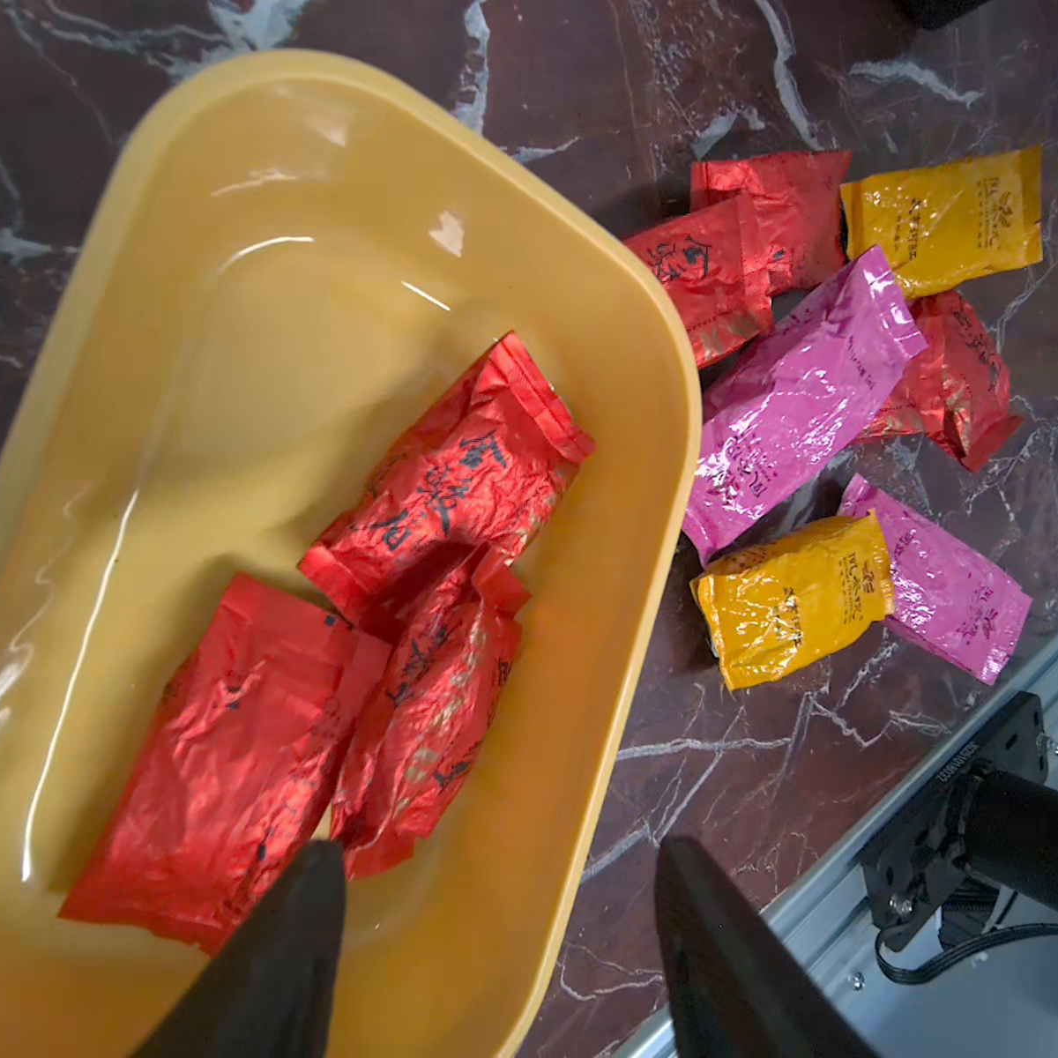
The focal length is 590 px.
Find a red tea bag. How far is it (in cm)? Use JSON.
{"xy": [232, 780], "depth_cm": 16.7}
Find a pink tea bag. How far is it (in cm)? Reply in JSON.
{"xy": [961, 604], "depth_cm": 32.1}
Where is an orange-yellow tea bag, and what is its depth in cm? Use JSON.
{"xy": [955, 218], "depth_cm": 29.6}
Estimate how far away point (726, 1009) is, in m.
0.068
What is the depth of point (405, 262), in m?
0.198
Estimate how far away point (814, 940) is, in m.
0.340
